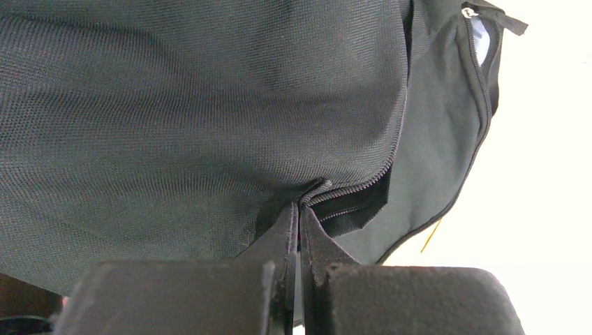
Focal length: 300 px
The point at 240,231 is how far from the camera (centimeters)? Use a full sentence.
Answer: The range from the camera to the point at 240,231 is 14.5 centimeters.
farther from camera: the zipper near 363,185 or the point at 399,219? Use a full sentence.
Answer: Comparing how far the zipper near 363,185 and the point at 399,219 are from the camera, the farther is the point at 399,219.
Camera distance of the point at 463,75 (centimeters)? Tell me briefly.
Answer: The point at 463,75 sits 26.1 centimeters from the camera.
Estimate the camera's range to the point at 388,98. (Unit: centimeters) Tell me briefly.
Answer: The point at 388,98 is at a depth of 15.7 centimeters.
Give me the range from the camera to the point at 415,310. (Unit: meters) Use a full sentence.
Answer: The point at 415,310 appears at a camera distance of 0.031 meters.
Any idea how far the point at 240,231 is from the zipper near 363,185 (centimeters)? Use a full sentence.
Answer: The point at 240,231 and the zipper near 363,185 are 6.5 centimeters apart.
